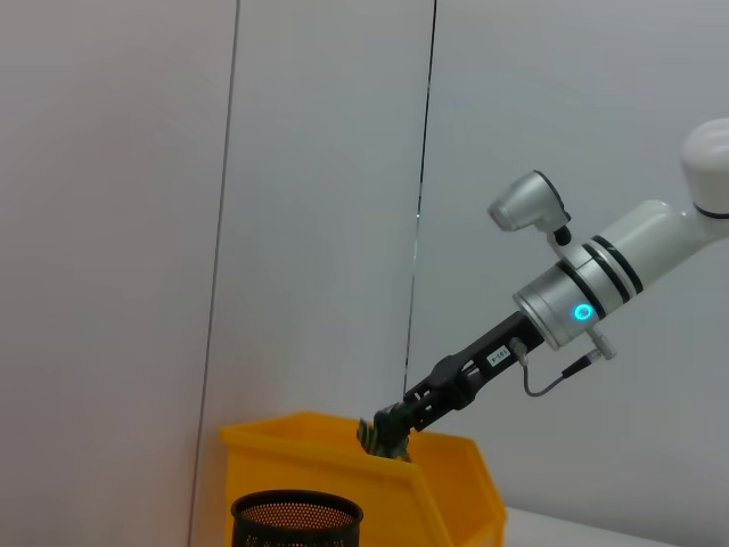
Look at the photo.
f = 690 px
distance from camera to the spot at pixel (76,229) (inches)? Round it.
20 inches

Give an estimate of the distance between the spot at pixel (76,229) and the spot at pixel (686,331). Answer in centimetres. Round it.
68 centimetres

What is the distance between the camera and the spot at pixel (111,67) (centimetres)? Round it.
53 centimetres

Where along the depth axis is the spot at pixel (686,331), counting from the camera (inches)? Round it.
32 inches

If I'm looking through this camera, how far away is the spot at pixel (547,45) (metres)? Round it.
0.93 metres

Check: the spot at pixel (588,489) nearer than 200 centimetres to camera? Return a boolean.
true

